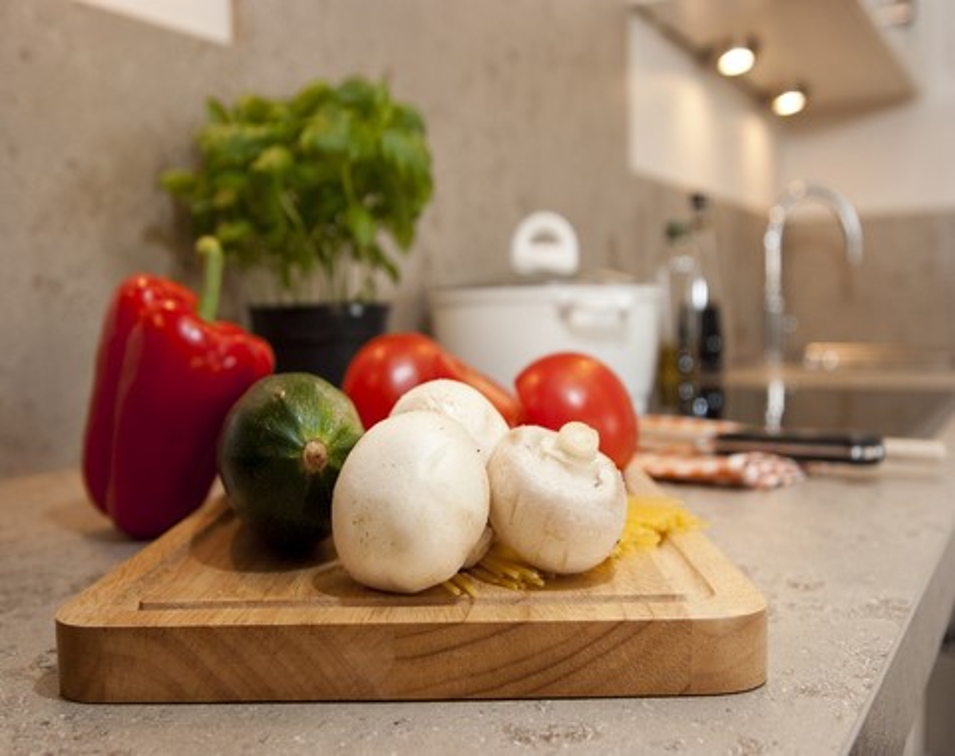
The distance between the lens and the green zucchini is 58.5 centimetres.
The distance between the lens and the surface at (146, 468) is 70.8 centimetres.
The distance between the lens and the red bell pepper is 70.4 centimetres.
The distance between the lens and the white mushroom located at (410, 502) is 52.8 centimetres.
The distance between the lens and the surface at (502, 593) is 54.1 centimetres.
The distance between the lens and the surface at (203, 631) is 51.9 centimetres.
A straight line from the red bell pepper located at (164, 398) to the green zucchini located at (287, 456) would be 13.8 centimetres long.
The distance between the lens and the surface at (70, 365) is 88.4 centimetres.
